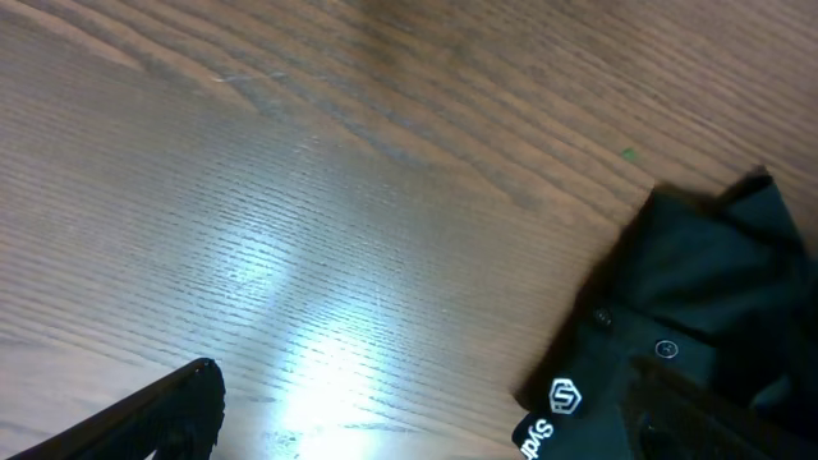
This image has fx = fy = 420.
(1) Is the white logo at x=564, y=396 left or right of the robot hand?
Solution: right
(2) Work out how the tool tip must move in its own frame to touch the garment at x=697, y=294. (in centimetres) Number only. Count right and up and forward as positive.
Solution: [18.0, -7.8, 14.5]
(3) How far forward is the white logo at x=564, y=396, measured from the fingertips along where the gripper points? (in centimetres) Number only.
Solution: 12.6
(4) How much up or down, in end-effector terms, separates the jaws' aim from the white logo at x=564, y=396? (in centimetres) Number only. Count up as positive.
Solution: -14.6
